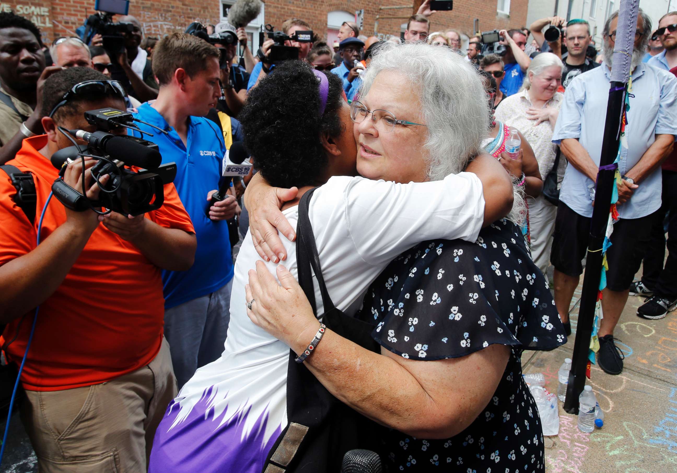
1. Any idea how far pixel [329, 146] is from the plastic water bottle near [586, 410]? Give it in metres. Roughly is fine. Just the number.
1.66
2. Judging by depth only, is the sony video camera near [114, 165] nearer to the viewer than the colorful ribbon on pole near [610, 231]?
Yep.
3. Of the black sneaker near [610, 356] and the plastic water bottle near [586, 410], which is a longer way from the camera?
black sneaker
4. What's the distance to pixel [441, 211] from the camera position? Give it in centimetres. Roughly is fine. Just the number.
119
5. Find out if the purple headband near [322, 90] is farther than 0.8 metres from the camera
Yep.
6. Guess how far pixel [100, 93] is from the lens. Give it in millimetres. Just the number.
1717
